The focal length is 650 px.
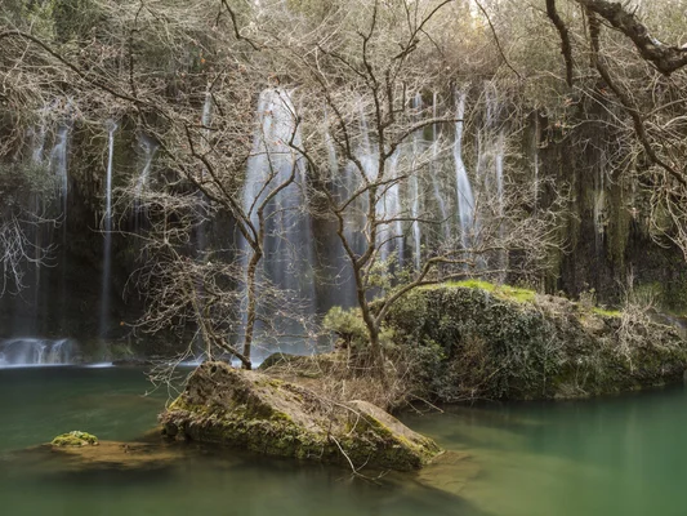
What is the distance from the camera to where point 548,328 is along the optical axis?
402 inches

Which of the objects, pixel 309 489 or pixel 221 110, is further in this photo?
pixel 221 110

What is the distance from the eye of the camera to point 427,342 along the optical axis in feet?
32.7

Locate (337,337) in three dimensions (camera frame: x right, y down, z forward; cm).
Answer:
(-11, 135, 1102)

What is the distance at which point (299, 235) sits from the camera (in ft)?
51.4

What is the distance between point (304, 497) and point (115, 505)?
154 cm

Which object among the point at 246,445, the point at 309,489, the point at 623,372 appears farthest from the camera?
the point at 623,372

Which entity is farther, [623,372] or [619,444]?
[623,372]

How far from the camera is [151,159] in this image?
563 inches

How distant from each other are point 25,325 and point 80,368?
2690 millimetres

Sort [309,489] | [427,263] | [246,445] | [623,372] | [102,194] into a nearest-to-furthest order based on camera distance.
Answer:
[309,489] < [246,445] < [427,263] < [623,372] < [102,194]

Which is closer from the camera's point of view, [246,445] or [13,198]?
[246,445]

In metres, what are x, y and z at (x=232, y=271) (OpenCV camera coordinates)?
(-1.54, 0.19, 9.05)

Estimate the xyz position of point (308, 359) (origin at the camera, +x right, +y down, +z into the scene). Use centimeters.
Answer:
(-53, 155, 995)

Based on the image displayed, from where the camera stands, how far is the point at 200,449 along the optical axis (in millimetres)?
6803

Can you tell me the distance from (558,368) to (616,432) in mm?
2074

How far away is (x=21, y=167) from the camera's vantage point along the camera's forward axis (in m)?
11.3

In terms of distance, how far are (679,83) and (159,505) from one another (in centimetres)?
490

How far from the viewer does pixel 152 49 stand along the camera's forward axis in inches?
557

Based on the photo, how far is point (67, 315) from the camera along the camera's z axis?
16133 mm

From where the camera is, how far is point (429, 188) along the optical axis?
50.3ft

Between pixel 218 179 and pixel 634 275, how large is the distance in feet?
38.3

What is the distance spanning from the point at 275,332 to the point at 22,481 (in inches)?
134
